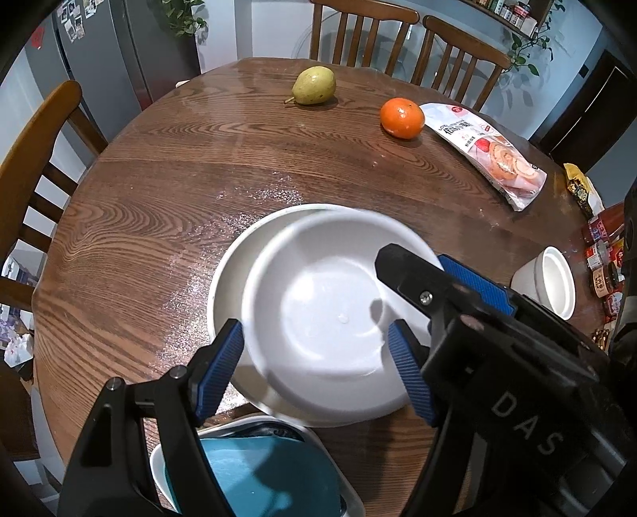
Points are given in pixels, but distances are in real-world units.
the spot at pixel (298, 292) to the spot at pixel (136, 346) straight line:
16.1 cm
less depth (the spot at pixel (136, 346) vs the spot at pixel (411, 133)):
The spot at pixel (136, 346)
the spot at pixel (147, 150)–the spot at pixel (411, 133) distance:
35.0 cm
